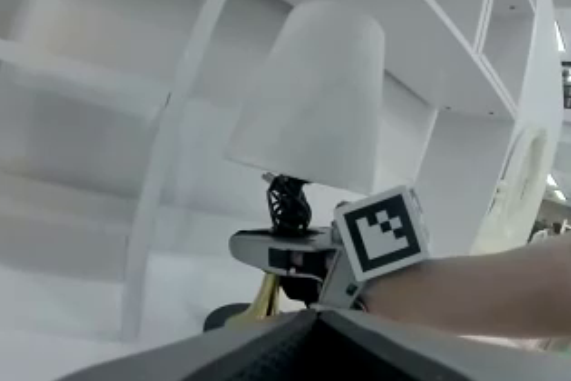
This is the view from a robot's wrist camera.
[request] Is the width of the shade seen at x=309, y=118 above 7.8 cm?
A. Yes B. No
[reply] A
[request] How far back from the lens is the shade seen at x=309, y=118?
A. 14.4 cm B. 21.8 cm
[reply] B
